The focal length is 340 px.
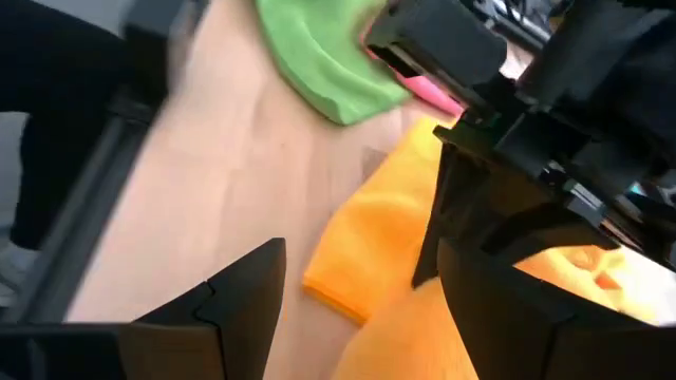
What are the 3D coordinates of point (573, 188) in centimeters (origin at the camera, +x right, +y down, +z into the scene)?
(9.0, -0.1, 13.0)

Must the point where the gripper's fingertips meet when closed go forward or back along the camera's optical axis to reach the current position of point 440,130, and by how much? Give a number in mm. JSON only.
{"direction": "forward", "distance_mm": 47}

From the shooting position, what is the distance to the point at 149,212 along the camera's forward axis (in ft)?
0.599

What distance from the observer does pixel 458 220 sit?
0.490 feet

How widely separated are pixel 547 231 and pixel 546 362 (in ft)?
0.317

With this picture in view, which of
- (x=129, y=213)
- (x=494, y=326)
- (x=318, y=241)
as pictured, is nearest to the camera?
(x=494, y=326)

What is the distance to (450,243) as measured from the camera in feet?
0.332

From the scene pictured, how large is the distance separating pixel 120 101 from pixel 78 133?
30 millimetres

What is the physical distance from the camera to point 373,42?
4.50 inches

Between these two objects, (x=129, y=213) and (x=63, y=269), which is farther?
(x=129, y=213)

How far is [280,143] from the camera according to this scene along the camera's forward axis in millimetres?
251

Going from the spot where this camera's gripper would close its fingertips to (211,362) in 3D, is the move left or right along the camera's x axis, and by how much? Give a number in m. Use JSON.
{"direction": "left", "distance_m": 0.031}

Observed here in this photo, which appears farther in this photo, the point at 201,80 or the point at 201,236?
the point at 201,80

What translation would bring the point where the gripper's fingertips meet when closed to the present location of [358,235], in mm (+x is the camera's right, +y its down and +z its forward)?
(4, 11, 122)

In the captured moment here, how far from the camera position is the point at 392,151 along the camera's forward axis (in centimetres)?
30.6

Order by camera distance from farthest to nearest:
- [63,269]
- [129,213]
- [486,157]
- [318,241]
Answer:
[318,241]
[129,213]
[63,269]
[486,157]

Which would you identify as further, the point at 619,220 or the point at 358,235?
the point at 358,235

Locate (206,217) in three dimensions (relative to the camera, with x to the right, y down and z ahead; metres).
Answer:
(-0.075, 0.015, 0.196)

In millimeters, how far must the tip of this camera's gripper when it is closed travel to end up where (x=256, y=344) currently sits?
46

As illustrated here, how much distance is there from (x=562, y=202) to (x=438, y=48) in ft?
0.259

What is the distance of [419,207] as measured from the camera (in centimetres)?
25.0

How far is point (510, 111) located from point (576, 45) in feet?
0.100

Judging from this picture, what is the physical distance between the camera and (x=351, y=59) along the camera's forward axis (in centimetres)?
33.2

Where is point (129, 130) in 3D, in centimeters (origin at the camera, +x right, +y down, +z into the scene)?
(-12.2, -3.6, 20.0)

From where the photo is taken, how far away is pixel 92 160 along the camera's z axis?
181 millimetres

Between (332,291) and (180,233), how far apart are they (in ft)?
0.301
